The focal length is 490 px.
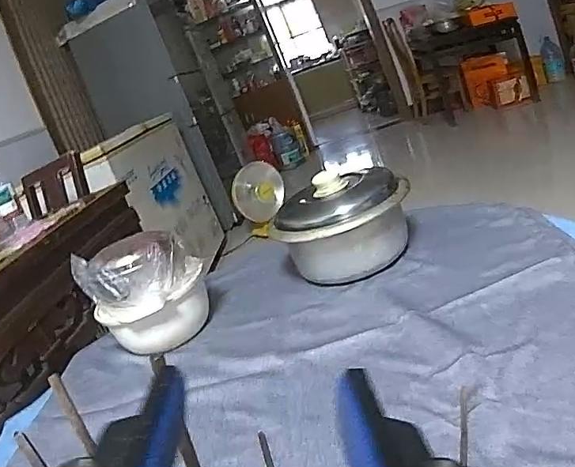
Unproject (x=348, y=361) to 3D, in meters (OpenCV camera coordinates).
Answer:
(0.068, 0.140, 0.518)

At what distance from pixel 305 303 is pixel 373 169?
226 millimetres

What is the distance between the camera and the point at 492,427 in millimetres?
353

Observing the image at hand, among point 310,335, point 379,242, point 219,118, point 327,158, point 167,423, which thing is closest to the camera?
point 167,423

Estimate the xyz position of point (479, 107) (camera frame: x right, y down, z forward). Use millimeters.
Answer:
(1759, -1156, 4094)

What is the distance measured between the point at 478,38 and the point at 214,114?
233.0 cm

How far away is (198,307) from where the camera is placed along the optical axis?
2.301ft

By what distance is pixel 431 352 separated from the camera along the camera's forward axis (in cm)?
47.7

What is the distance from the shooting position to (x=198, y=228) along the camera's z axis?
262.3 cm

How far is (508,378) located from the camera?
0.396 metres

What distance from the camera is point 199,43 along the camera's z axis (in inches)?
155.39

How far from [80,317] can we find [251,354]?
1.434 ft

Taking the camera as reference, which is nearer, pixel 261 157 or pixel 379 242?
pixel 379 242

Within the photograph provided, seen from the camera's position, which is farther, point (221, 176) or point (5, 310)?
point (221, 176)

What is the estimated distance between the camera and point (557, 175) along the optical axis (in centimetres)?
222.8

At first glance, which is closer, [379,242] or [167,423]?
[167,423]

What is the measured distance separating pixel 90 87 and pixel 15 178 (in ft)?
3.705

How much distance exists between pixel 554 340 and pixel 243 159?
366.6 centimetres

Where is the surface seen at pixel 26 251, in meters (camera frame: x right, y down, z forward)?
(-0.449, 0.029, 0.753)

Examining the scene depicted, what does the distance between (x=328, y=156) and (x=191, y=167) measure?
5.719 feet

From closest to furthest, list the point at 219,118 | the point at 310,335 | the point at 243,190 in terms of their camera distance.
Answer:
the point at 310,335
the point at 243,190
the point at 219,118

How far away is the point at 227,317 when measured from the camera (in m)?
0.719

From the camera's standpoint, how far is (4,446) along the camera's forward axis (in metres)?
0.543
